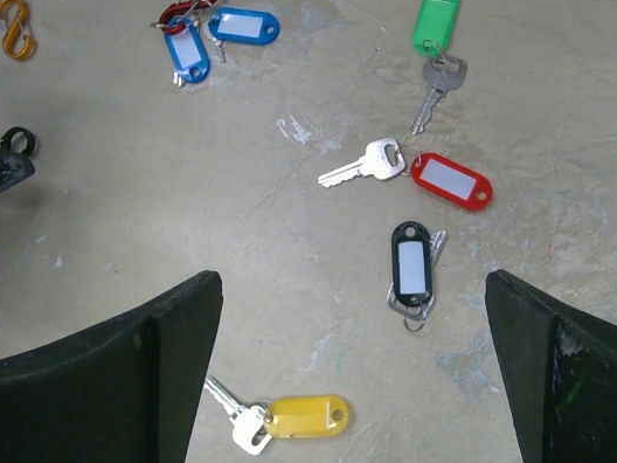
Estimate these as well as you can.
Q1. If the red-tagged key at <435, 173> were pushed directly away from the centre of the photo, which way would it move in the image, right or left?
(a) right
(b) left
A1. (a)

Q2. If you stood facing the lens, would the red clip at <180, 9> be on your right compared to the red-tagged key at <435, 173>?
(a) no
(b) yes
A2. (b)

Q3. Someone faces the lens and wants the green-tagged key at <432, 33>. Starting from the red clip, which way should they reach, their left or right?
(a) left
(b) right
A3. (a)

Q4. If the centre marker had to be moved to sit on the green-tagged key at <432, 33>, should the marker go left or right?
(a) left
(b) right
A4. (b)

